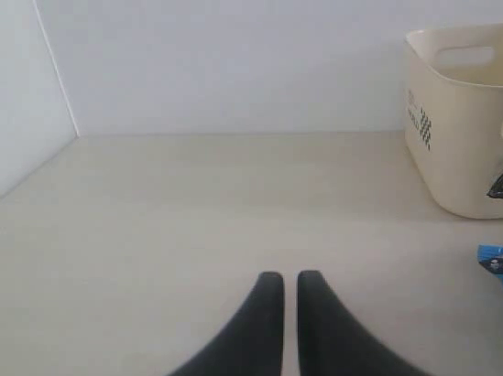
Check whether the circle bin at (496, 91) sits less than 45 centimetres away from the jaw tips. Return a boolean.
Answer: True
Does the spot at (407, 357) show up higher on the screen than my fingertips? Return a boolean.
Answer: False
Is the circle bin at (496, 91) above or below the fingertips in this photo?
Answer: Above
